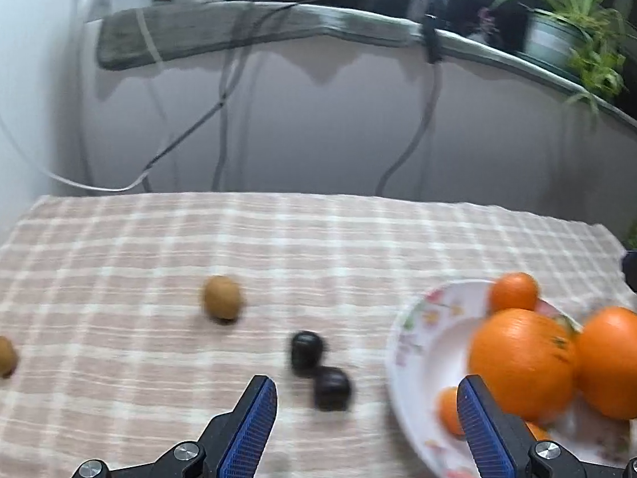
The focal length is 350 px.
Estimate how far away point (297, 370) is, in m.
0.203
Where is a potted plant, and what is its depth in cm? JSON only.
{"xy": [575, 38], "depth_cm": 41.0}
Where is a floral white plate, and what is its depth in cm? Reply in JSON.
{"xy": [432, 334], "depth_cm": 22.3}
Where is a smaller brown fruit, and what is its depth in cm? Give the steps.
Location: (223, 301)
Edges: (223, 276), (223, 320)
Span in pixels = 320 - 276 = 44 px
Real span ≈ 2.8 cm
Depth = focal length × real span / span in pixels = 350 × 2.8 / 44 = 22.3 cm
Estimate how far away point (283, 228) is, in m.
0.305
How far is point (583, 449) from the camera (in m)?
0.180
